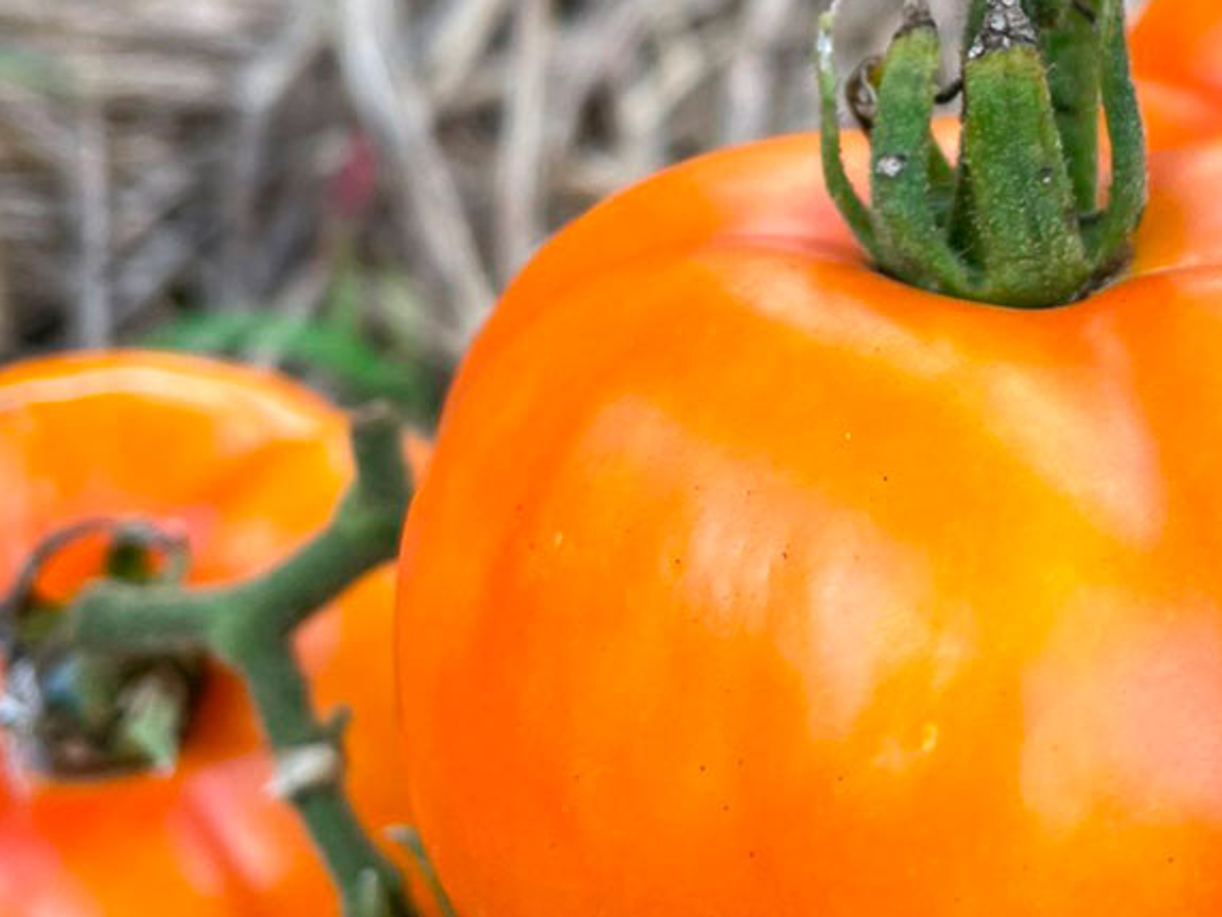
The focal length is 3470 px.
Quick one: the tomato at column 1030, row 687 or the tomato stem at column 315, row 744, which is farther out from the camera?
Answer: tomato stem
